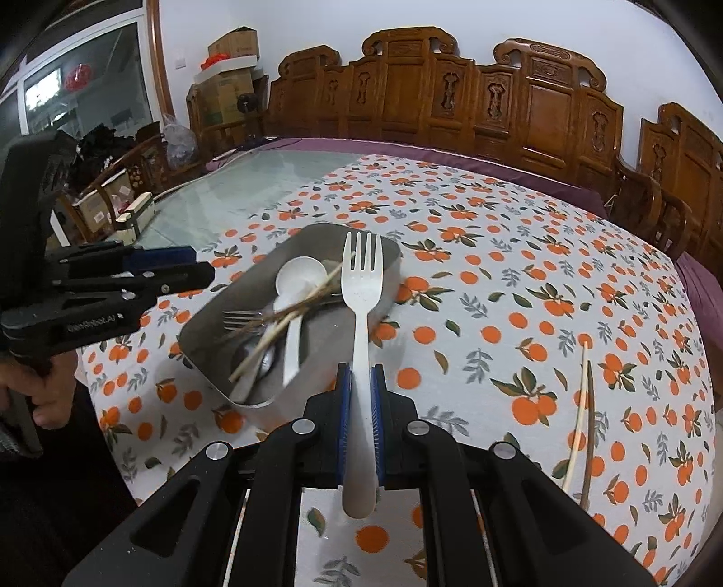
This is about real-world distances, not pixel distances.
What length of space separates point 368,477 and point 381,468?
0.037 m

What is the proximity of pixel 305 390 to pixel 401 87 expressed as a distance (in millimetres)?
1466

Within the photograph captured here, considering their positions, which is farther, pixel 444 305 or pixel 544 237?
pixel 544 237

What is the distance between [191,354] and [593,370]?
383 mm

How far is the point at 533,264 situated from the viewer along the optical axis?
317mm

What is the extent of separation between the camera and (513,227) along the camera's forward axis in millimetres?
388

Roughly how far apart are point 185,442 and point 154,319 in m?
0.192

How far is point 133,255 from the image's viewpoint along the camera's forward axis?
0.145 metres

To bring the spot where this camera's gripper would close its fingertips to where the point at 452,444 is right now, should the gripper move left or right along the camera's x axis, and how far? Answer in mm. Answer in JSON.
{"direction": "right", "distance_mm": 26}

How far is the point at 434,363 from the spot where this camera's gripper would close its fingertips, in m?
0.123

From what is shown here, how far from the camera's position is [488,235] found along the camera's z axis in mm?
370

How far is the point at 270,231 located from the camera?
0.419 m

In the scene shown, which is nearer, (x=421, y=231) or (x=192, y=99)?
(x=421, y=231)

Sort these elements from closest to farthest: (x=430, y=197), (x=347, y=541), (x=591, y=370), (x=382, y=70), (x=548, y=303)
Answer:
(x=347, y=541) → (x=591, y=370) → (x=548, y=303) → (x=430, y=197) → (x=382, y=70)

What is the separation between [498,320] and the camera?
260 millimetres

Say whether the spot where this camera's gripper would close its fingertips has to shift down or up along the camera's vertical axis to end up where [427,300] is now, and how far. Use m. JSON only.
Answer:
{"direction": "up", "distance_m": 0.041}

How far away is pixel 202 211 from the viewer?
539 millimetres

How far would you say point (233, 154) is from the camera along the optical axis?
4.541 ft

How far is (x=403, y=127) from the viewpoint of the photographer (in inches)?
46.15

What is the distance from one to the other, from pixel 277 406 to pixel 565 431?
229 millimetres

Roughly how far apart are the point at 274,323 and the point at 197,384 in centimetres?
10.0

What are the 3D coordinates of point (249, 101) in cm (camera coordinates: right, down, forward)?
(-71.7, -131.9, 134.2)

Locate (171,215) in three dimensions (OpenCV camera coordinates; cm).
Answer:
(-47.8, -22.6, 56.2)

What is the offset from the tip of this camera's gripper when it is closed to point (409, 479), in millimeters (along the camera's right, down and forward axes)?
(13, 12, -63)

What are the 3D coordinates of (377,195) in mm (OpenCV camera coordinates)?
(33, -200, 483)

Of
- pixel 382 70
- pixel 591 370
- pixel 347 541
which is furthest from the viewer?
pixel 382 70

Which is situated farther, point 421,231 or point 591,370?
point 421,231
